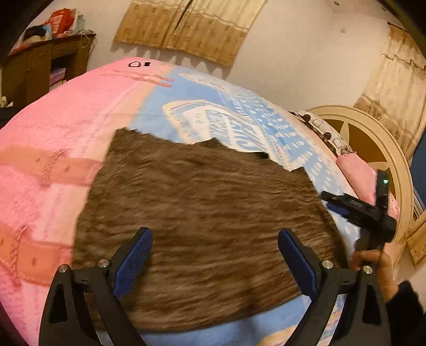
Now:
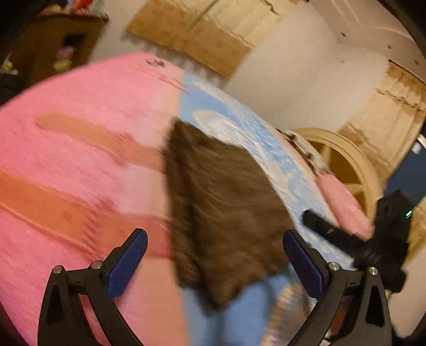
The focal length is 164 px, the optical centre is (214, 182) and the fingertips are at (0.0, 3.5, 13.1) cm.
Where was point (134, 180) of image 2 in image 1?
[53, 201]
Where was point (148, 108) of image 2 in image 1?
[100, 114]
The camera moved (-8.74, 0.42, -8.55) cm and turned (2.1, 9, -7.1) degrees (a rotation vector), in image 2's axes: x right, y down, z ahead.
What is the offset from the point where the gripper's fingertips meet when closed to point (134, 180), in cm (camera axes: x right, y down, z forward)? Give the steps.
In image 1: (53, 201)
Lens distortion: too large to triangulate
Depth by eye: about 15.7 cm
Right of the camera: about -8.4 cm
Down from the camera: about -0.2 cm
Offset = (right, down, depth) - fingertips = (-8.4, -0.2, 15.7) - (0.0, 3.5, 13.1) = (-8.4, -3.7, 2.6) cm
Between the fingers? no
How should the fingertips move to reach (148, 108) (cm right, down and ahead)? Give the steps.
In image 1: (100, 114)
Lens distortion: too large to triangulate
Depth by eye: about 27.0 cm
Right of the camera: about -12.5 cm
Down from the camera: about -14.1 cm
Offset = (right, down, depth) - fingertips = (-12.5, -14.1, 27.0) - (0.0, 3.5, 13.1) = (-12.5, -17.6, 13.9) cm
Between the fingers? no
